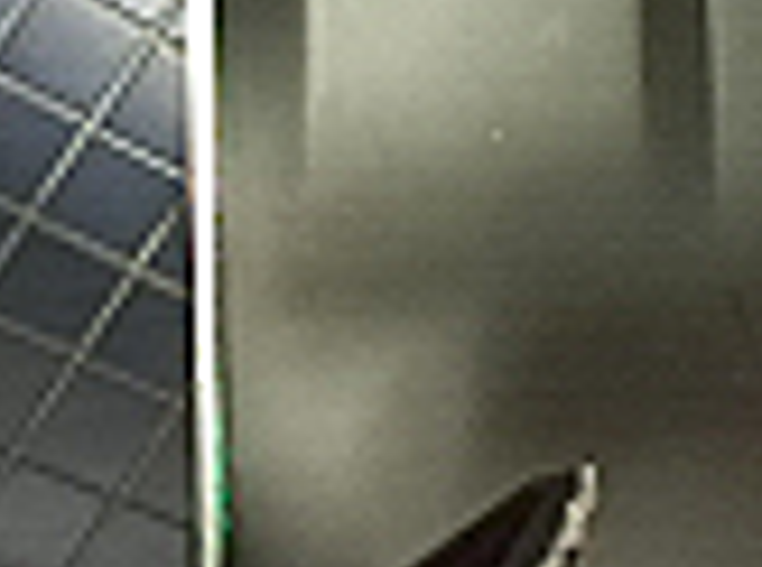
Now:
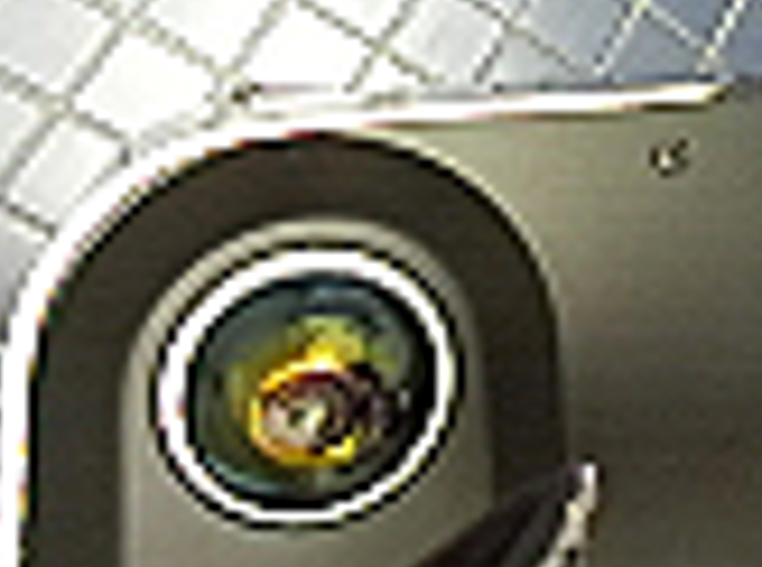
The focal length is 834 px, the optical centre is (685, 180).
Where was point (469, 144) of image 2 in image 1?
out of view
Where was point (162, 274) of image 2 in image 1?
out of view
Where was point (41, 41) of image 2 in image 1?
out of view
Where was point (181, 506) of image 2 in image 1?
out of view
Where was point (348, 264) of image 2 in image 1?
out of view
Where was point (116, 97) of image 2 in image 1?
out of view
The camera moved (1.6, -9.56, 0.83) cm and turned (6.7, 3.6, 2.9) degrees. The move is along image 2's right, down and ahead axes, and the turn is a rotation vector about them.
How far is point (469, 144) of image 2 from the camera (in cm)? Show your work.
Match in image 1: out of view, so can't triangulate
Depth ≈ 19.1 cm
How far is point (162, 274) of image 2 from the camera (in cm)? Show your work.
Match in image 1: out of view, so can't triangulate
Depth ≈ 15.7 cm
